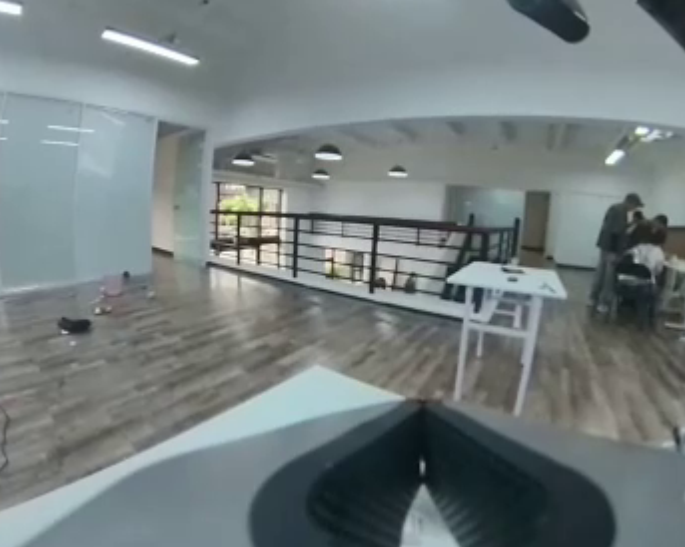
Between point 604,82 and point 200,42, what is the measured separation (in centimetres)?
525.7

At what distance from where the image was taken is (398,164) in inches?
176.81

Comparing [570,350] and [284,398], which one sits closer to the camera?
[284,398]

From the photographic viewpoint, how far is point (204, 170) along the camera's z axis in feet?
15.790

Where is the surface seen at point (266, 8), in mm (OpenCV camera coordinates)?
(-1127, -3241, 3110)

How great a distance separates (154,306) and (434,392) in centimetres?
282.8

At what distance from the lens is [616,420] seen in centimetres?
117.4

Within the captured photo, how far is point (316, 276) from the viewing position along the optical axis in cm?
429.5

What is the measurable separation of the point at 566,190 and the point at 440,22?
2.987 meters

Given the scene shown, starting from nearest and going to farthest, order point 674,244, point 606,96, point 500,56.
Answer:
point 606,96
point 500,56
point 674,244

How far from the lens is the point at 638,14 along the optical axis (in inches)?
54.34

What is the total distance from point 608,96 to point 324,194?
4.146 meters

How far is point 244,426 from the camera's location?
0.411 metres

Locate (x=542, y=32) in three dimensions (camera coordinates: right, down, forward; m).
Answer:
(1.788, -2.363, 1.995)

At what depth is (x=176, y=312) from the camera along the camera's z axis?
291.4 cm

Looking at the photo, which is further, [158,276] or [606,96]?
[158,276]

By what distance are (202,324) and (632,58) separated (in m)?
4.591

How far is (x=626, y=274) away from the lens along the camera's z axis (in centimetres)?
244.0

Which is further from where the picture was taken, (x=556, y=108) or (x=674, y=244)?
(x=674, y=244)

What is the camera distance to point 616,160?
3210 mm

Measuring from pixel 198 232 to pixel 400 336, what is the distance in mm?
3969

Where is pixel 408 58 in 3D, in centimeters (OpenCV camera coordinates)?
(62.0, -237.3, 284.3)

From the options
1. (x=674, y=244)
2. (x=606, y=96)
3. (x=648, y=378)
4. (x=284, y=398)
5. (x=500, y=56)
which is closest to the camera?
(x=284, y=398)
